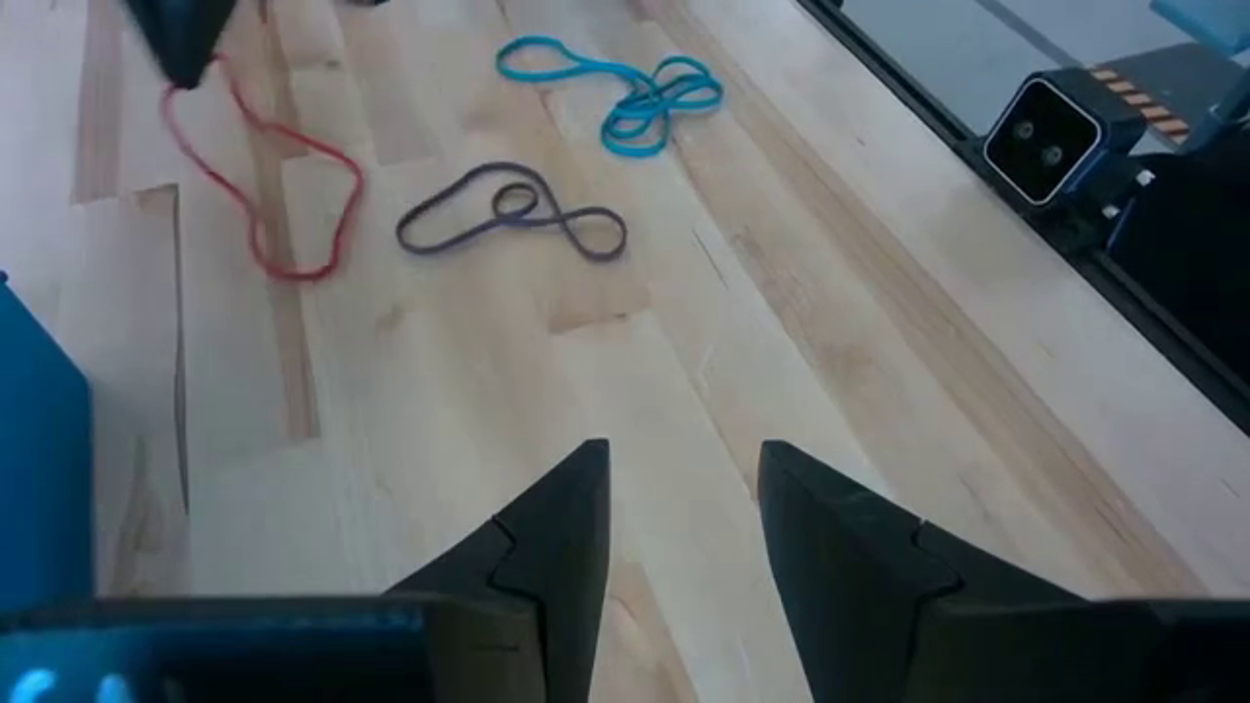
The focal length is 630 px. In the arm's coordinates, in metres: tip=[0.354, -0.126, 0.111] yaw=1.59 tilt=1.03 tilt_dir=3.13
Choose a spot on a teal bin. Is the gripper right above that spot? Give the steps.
Teal bin: pixel (45, 393)
Going straight down, the gripper lands at: (650, 636)
Gap right in the image ≈ -0.191 m
Gap up in the image ≈ 0.060 m
Image right, in the arm's axes = (cos(yaw), sin(yaw)) = (cos(1.59), sin(1.59)) = (-0.019, 1.000)
Image up, in the arm's axes = (-sin(yaw), cos(yaw)) = (-1.000, -0.019)
Move = gap right * image right + gap up * image up = -0.191 * (-0.019, 1.000) + 0.060 * (-1.000, -0.019) = (-0.056, -0.192) m
Goal = tip + move = (0.354, -0.126) + (-0.056, -0.192) = (0.298, -0.318) m
Distance to move = sqrt((-0.056)^2 + (-0.192)^2) = 0.200 m
Lined up (within 0.02 m)? 0.200 >= 0.02, so no
